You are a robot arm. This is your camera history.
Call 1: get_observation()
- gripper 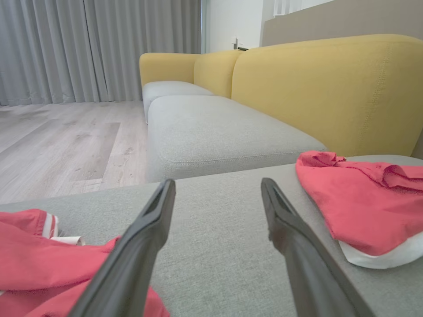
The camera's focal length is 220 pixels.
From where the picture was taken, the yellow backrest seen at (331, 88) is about 729 millimeters away.
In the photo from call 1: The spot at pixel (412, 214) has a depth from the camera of 212 millimeters.
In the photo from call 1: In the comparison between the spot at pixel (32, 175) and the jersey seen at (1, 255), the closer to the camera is the jersey seen at (1, 255).
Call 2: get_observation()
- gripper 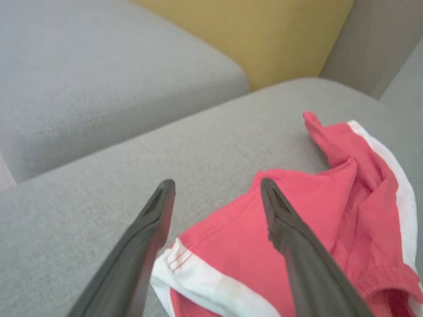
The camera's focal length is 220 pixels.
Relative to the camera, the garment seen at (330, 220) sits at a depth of 175 millimeters.
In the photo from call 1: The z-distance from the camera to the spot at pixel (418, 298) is 170 millimeters.
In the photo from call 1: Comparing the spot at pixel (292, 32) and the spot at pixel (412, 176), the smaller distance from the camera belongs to the spot at pixel (412, 176).
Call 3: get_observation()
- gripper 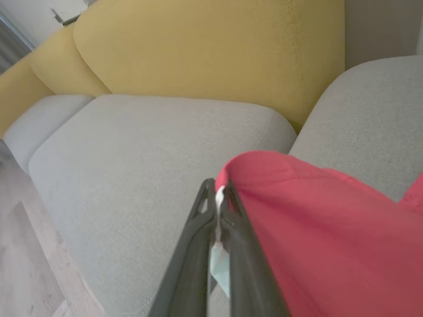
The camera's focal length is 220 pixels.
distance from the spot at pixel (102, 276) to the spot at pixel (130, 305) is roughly 87 millimeters
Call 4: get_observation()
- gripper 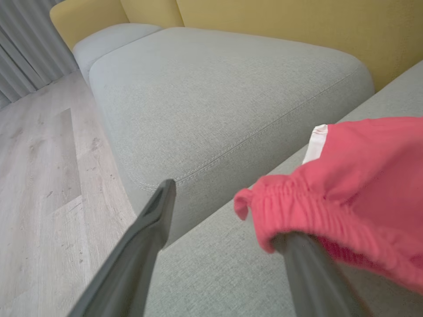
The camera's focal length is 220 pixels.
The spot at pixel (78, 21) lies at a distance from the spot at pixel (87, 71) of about 1095 millimeters.
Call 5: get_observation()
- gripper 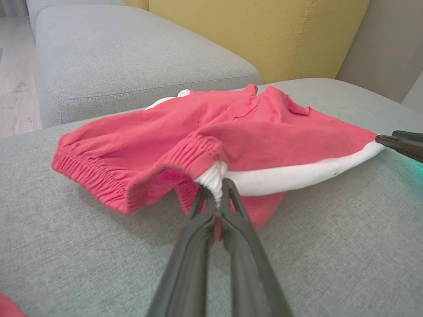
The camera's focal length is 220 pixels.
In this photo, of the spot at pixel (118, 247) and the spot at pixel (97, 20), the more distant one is the spot at pixel (97, 20).
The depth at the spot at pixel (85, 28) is 659 millimeters.
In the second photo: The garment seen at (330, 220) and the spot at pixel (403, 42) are 721 millimeters apart.
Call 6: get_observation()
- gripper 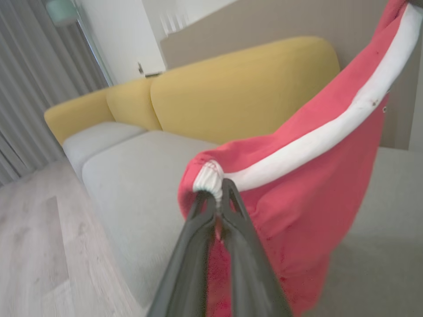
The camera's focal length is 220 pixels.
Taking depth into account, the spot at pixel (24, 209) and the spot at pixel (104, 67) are 1969 millimeters apart.
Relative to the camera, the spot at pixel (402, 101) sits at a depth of 704 millimeters.
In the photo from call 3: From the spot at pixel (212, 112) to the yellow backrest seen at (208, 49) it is 165 millimeters.
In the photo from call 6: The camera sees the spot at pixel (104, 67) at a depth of 2863 millimeters.
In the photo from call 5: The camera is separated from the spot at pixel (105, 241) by 146 millimeters.
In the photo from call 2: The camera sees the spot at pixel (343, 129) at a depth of 313 millimeters.
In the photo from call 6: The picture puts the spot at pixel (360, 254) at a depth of 315 millimeters.
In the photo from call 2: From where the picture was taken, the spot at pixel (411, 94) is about 788 millimeters away.
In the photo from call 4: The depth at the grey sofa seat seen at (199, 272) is 179 millimeters.
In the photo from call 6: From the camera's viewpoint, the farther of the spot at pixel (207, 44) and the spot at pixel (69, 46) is the spot at pixel (69, 46).
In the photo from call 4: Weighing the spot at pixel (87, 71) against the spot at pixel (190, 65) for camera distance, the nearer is the spot at pixel (190, 65).
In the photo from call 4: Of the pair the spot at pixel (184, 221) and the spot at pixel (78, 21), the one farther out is the spot at pixel (78, 21).
